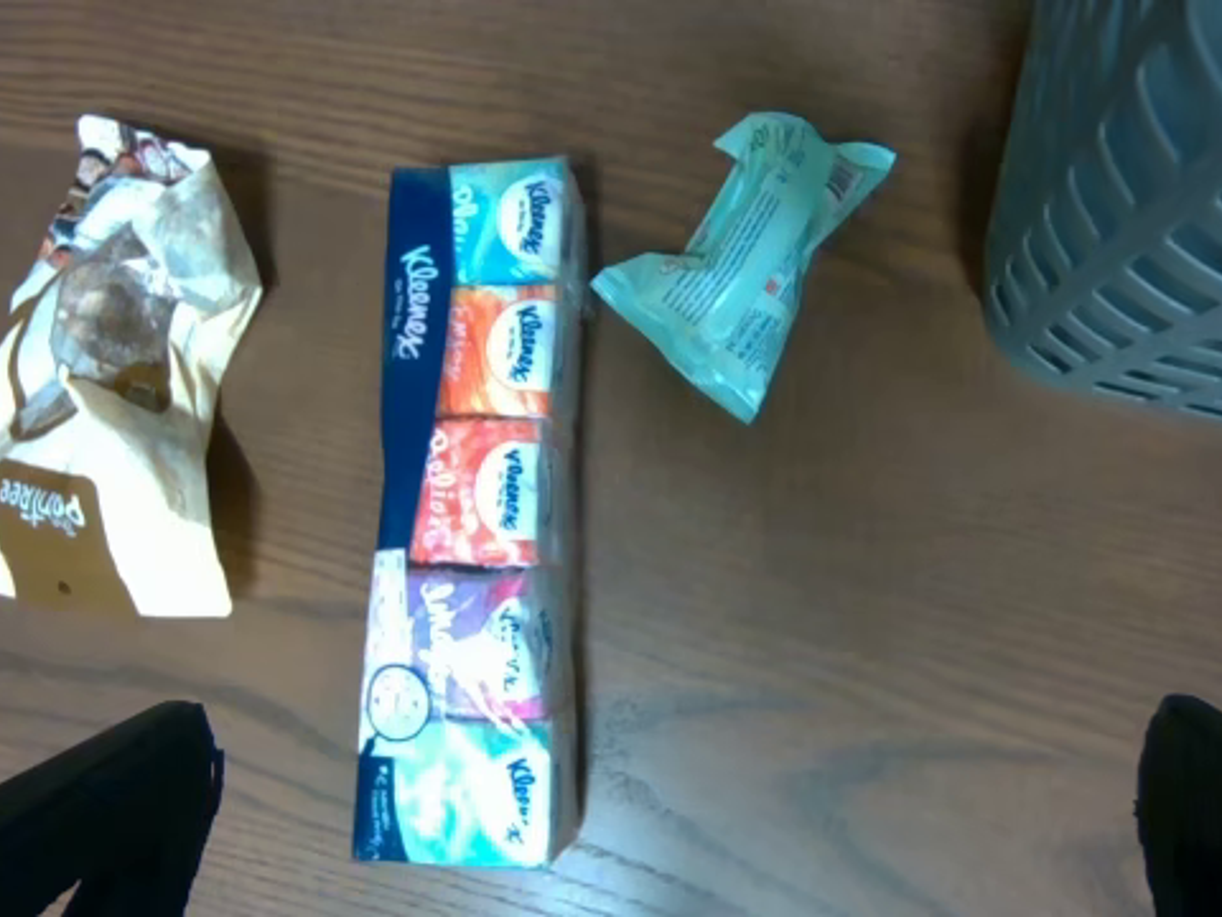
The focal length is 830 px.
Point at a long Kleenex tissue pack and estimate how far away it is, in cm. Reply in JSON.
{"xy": [464, 793], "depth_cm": 29.1}
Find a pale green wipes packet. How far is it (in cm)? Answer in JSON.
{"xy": [709, 296], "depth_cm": 33.0}
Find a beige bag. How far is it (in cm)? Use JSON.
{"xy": [80, 533], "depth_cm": 33.6}
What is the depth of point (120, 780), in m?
0.08
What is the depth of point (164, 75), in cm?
41.3
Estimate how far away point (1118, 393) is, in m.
0.33
